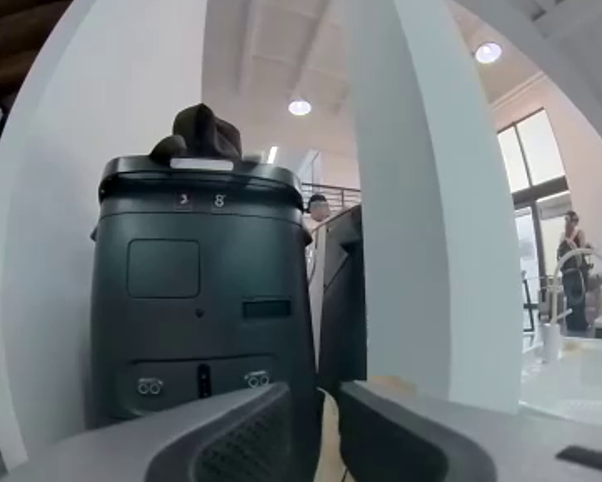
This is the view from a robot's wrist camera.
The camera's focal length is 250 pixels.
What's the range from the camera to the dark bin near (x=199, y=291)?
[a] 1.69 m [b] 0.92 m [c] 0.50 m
c

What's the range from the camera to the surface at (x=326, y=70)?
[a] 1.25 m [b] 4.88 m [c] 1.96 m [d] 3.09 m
b

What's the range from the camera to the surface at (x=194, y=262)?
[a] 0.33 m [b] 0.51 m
b

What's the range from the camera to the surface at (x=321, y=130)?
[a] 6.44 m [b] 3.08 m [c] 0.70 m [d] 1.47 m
a

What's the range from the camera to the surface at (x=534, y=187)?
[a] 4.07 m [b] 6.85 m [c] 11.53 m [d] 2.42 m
a

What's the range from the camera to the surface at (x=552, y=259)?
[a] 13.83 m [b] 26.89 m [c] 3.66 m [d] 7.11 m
c

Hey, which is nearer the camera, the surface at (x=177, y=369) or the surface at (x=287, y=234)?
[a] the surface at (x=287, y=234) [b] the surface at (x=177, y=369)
b

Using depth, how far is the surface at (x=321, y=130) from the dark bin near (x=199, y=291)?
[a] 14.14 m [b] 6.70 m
b

